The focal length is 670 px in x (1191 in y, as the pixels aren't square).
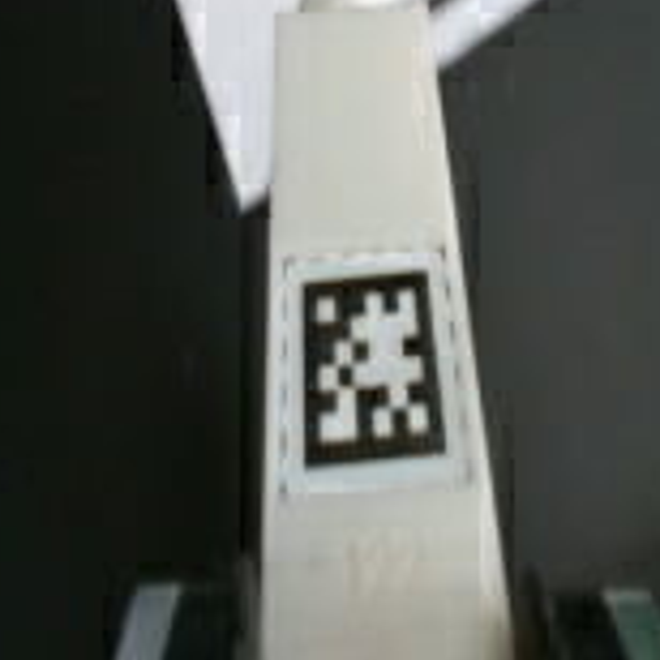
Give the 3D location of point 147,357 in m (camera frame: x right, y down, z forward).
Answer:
(-0.054, 0.005, 0.202)

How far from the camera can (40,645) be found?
18.4cm

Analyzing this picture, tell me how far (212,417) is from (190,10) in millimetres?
82

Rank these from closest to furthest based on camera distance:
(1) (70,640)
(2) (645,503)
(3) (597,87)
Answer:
(1) (70,640) → (2) (645,503) → (3) (597,87)

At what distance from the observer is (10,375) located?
0.197 m

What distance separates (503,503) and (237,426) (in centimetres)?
8.1

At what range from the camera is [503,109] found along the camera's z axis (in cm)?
23.4

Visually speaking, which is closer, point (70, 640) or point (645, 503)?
point (70, 640)

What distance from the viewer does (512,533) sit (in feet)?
0.664

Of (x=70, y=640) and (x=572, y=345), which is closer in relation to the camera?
(x=70, y=640)

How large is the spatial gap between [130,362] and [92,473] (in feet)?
0.068

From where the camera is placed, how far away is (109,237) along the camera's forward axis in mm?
209

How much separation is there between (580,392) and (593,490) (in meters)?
0.018

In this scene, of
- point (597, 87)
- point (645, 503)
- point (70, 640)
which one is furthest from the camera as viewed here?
point (597, 87)

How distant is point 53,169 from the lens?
0.212 m

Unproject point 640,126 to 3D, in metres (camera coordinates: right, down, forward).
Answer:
(0.111, -0.041, 0.238)

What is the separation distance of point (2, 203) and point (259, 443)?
0.088 meters

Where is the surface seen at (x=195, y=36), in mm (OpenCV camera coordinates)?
(-45, -56, 227)

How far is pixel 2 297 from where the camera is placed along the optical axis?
0.662ft

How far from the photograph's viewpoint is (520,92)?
236mm

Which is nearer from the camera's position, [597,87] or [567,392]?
[567,392]

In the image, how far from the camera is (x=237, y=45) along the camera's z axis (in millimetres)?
228

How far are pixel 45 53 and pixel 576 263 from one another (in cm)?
17.8
